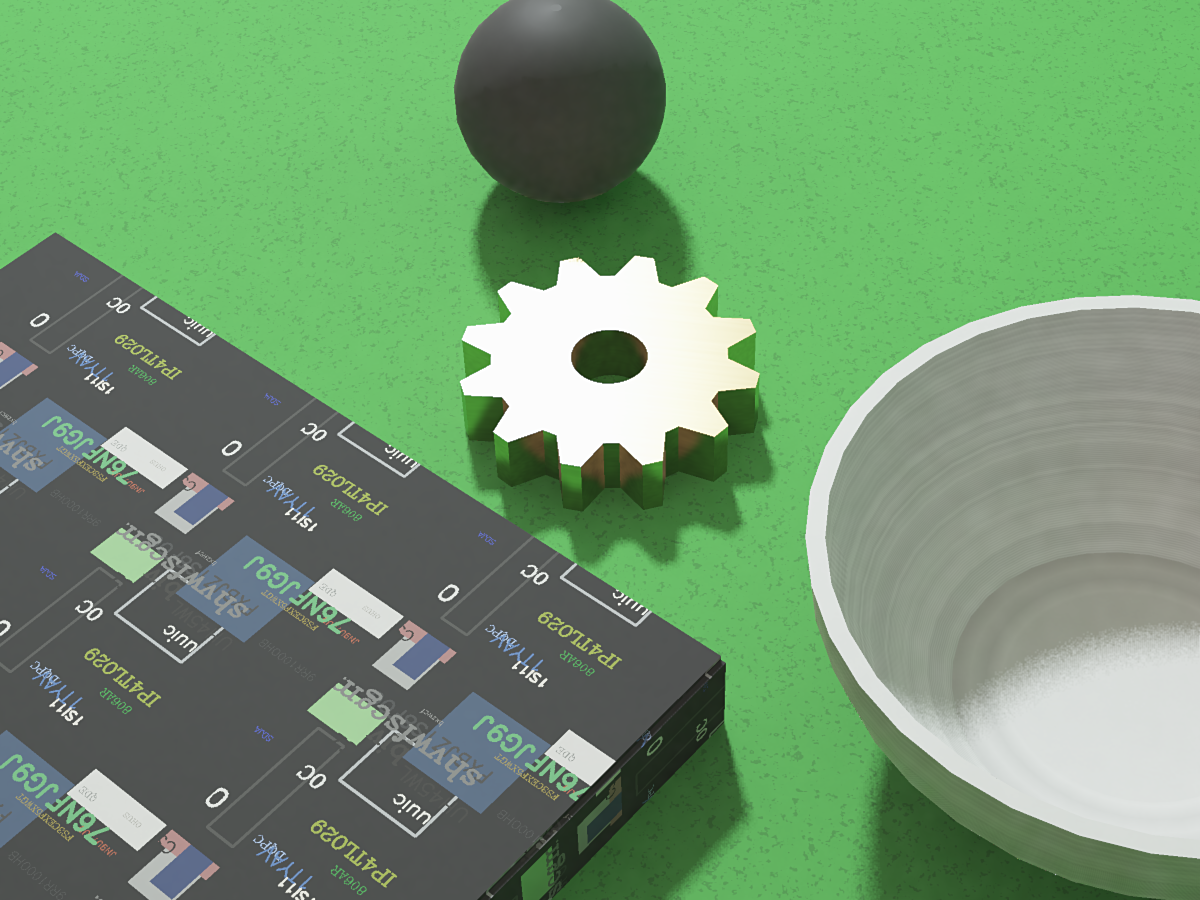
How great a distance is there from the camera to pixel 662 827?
0.353 metres

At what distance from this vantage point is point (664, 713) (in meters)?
0.347

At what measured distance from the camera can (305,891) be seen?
326mm

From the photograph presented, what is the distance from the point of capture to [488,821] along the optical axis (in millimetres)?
334

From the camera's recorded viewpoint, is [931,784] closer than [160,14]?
Yes

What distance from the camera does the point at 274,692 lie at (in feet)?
1.153

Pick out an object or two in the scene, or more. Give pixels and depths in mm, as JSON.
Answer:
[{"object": "gear", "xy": [618, 422], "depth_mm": 397}]

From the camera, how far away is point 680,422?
39.7cm

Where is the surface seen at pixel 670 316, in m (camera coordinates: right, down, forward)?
(0.013, -0.025, 0.415)

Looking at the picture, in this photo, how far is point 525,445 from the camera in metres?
0.397

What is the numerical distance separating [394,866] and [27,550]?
3.59 inches

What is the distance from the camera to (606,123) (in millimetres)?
429

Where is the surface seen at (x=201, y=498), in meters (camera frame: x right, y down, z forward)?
(-0.068, 0.008, 0.380)

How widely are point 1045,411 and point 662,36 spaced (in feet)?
0.511

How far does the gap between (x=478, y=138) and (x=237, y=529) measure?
0.341 feet

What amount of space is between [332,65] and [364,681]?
0.609ft

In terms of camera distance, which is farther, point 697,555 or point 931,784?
point 697,555

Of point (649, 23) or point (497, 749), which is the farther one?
point (649, 23)
